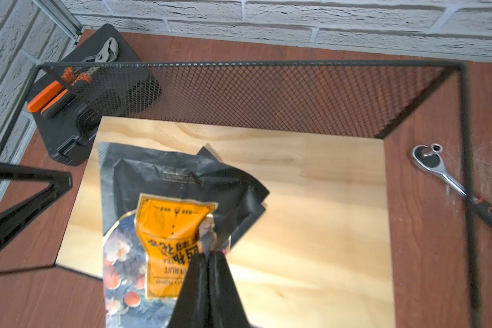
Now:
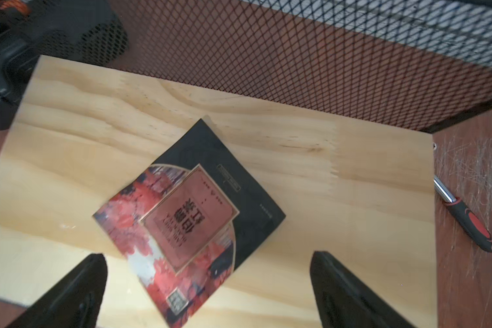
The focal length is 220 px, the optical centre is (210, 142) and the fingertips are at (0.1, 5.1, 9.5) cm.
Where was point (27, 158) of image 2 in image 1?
[96, 183]
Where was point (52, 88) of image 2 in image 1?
[110, 137]
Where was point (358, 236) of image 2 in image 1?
[324, 222]
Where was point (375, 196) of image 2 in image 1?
[335, 191]
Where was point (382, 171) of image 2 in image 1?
[340, 172]
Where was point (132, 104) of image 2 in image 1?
[158, 141]
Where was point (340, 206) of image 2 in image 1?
[307, 200]
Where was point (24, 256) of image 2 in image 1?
[99, 246]
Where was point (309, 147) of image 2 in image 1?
[283, 158]
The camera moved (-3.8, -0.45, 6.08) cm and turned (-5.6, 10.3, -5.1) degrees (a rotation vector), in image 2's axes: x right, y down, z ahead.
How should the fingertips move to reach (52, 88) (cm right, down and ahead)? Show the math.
In image 1: (110, 137)
Lens distortion: small, but non-square pixels can throw off triangulation
Estimated depth ≈ 16.0 cm
Right of the camera ≈ -11.5 cm
Down from the camera ≈ -3.6 cm
From the fingertips = (right, down, depth) − fingertips = (-11.5, -3.6, 16.0) − (0.1, 5.1, 9.5) = (-11.6, -8.7, 6.5) cm
Is that point where the fingertips would close? no
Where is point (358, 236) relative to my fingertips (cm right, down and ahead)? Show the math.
In image 1: (324, 222)
Lens distortion: small
With the camera's turn undone = (324, 222) rotated by (5.6, -10.3, 5.1) degrees = (269, 201)
Parallax in x = 269 − 358 = -89 px
Pixels from centre = 269 − 210 = 59 px
Depth = (focal length × move right − pixels from centre × move ahead) ÷ parallax = (220 × (-3.8) − 59 × 6.08) ÷ (-89) = (-836 − 358.72) ÷ (-89) = -1194.72 ÷ (-89) = 13.4 cm
Right of the camera ≈ 9.0 cm
Down from the camera ≈ 5.4 cm
From the fingertips = (right, down, depth) − fingertips = (9.0, 5.4, 13.4) − (0.1, 5.1, 9.5) = (8.9, 0.3, 3.9) cm
Is that point where the fingertips would close? no
